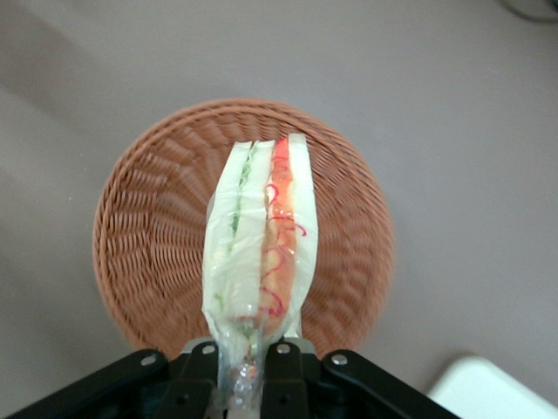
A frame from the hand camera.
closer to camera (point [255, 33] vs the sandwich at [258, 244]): The sandwich at [258, 244].
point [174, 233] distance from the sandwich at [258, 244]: 9.9 in.
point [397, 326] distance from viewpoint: 14.9 in.
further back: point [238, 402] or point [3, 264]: Point [3, 264].
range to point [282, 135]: 13.1 in.
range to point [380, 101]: 14.2 in.
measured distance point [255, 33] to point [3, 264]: 15.5 in.
